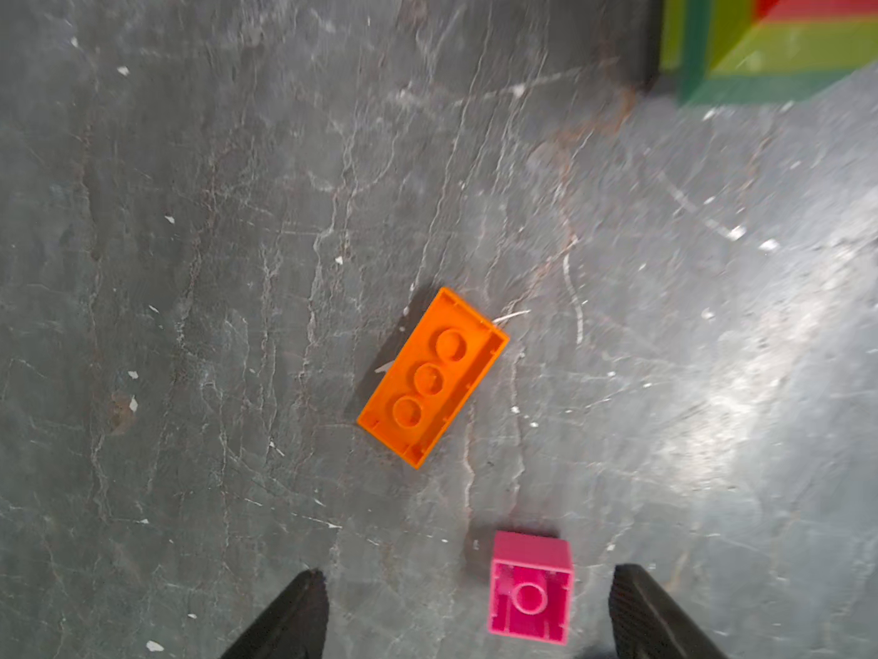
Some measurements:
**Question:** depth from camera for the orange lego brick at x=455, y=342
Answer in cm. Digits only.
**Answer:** 16.5

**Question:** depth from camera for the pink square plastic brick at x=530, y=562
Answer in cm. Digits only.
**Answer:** 16.3

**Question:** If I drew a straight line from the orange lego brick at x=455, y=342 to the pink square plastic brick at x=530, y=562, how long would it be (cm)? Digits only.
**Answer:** 8.5

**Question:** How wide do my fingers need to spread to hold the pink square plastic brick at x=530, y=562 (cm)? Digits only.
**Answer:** 3.4

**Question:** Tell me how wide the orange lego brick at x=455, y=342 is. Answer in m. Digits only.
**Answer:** 0.032

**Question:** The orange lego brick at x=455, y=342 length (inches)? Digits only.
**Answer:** 2.5

